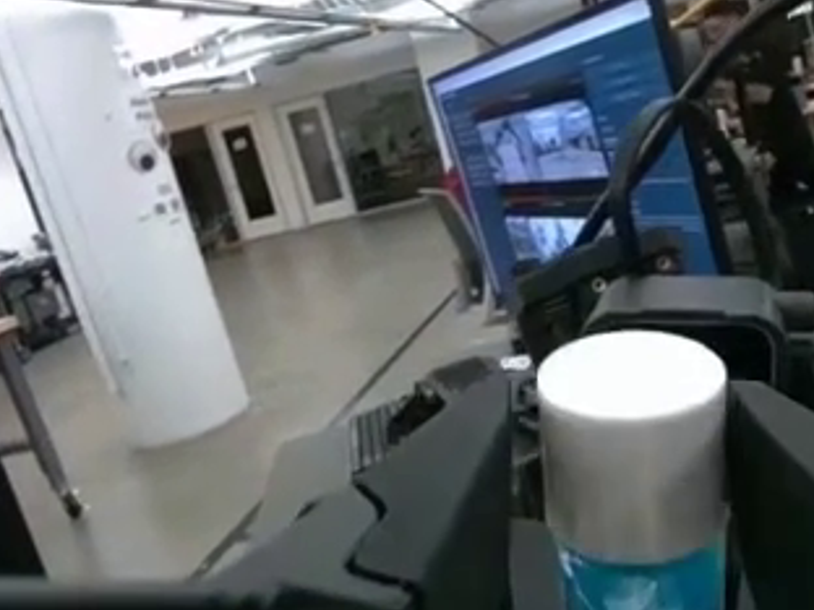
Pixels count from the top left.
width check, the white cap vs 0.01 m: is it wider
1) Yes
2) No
1)
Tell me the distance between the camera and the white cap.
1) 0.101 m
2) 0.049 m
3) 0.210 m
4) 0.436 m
1)
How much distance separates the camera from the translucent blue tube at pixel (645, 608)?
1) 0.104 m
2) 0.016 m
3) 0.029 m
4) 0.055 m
1)
